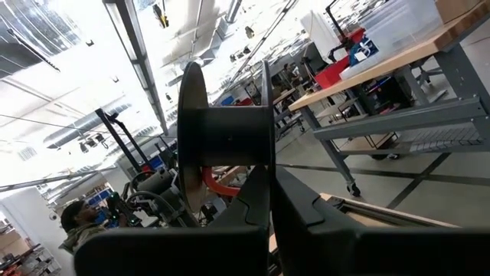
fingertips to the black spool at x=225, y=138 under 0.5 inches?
no

